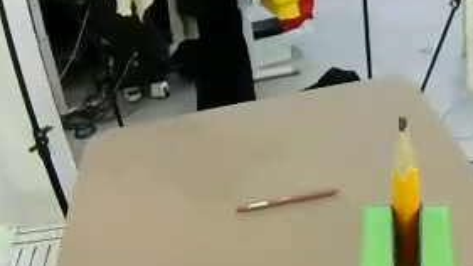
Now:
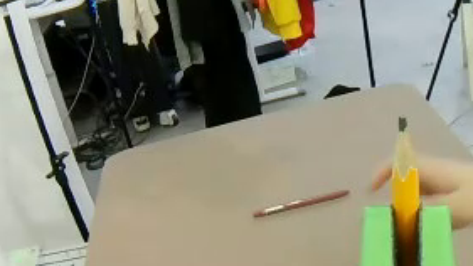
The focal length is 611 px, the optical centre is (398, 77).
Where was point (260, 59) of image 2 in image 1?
[256, 35]
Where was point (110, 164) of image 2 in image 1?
[94, 144]
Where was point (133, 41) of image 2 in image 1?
[127, 11]
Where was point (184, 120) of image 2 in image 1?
[175, 93]
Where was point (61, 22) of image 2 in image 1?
out of view
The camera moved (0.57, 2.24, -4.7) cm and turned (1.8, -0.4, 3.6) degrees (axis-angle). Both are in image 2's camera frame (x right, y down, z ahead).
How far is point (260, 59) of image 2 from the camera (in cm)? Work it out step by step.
In image 1: (256, 35)
Lens distortion: small
Corrected for the turn = (256, 35) rotated by (-1.8, 0.4, -3.6) degrees = (259, 63)
Disparity in y = 63 - 59 = 4 px, too small to triangulate
Depth: about 343.2 cm
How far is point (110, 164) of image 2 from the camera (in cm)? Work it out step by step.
In image 1: (94, 144)
Lens distortion: too large to triangulate
Depth: about 101.8 cm
